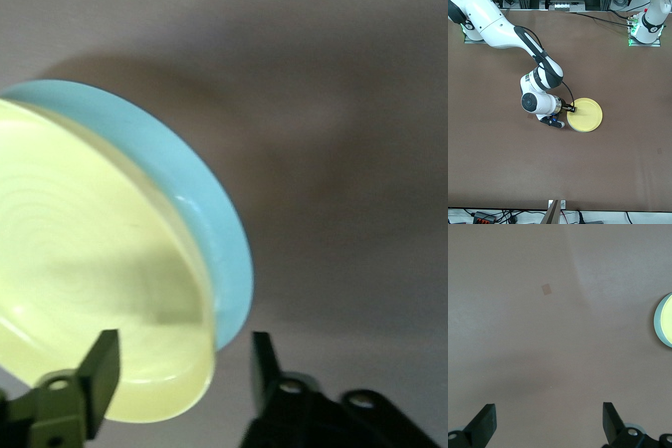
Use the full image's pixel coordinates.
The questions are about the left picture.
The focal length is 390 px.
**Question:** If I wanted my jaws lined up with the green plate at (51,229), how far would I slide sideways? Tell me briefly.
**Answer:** Estimate: 6.6 cm to the left.

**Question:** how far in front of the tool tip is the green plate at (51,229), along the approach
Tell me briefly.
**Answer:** Approx. 2.5 cm.

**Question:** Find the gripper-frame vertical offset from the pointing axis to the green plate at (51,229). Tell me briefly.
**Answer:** Just 4.8 cm up.

